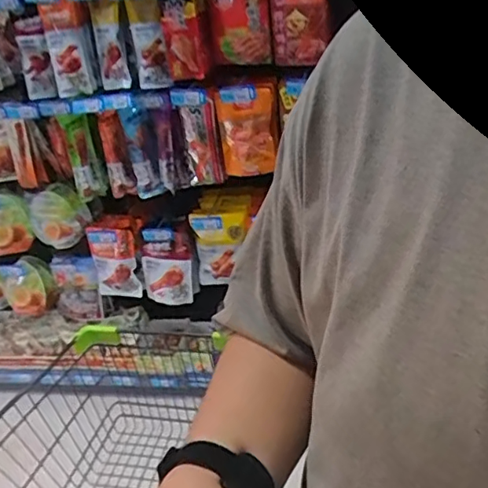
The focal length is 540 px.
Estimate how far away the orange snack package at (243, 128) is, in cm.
156.0
